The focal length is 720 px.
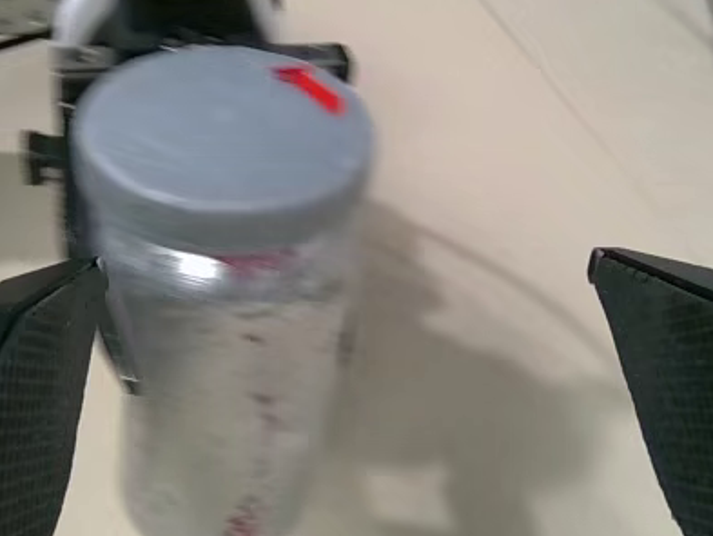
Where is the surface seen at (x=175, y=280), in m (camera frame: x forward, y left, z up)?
(0.106, 0.027, -0.002)

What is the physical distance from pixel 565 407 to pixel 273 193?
0.225 metres

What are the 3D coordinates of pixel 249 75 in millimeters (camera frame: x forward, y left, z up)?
(125, 19, 34)

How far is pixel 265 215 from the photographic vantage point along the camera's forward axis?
0.100 metres

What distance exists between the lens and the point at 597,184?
408 millimetres

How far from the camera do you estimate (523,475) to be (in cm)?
27.2

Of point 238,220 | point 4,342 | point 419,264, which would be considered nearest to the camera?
point 4,342

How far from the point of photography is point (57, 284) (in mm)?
83

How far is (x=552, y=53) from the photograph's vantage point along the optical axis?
0.521 metres

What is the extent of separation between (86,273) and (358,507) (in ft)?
0.618

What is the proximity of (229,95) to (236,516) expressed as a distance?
0.087 meters

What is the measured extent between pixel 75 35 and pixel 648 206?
0.317 metres

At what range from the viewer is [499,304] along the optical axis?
33.3 cm

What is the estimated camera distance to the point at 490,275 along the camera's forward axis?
346 mm

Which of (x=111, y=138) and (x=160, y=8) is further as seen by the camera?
(x=160, y=8)

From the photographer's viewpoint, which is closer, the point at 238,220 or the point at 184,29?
the point at 238,220

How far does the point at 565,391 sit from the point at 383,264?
0.098 metres

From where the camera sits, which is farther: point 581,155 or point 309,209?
point 581,155

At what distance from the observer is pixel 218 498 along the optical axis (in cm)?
14.4

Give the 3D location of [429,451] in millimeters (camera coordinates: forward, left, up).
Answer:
(275, -27, -68)

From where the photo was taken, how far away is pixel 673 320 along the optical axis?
0.088 metres

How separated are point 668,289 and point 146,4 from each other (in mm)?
141

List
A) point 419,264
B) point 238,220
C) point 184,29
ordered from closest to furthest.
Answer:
point 238,220 → point 184,29 → point 419,264
